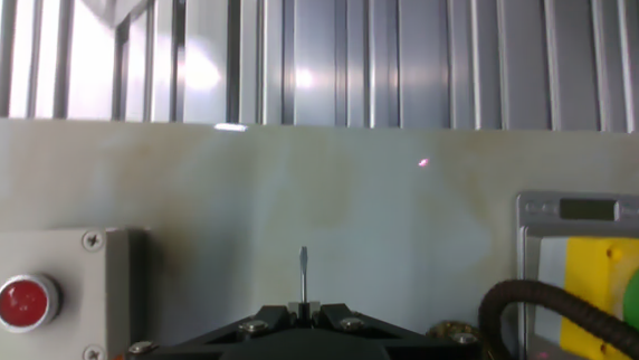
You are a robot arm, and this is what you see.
* **depth reading for the point at <421, 228>:** 36.1 cm
* **front-most of the point at <435, 235>, the point at <568, 297>:** the point at <568, 297>
* **the point at <541, 93> camera distance:** 38.3 cm
* **depth reading for the point at <545, 74>:** 38.4 cm
